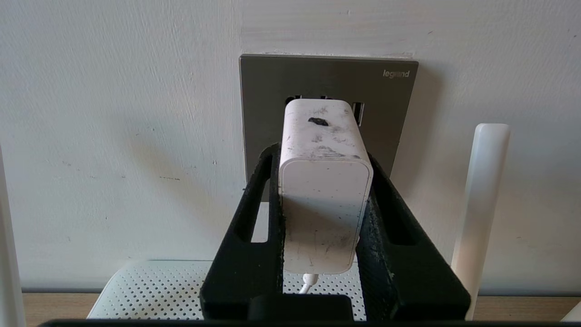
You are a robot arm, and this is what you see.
[request] Which is true of the white adapter compared with the dark grey wall socket: it is farther from the camera, or it is closer to the camera?
[reply] Closer
[request] Robot gripper fingers open to 0.06m: is the white adapter too wide to fit between them? Write 1 for yes and 0 for no.
[reply] 0
[request] Vertically in the frame, which direction is the dark grey wall socket from the white adapter: down or up?
[reply] Up
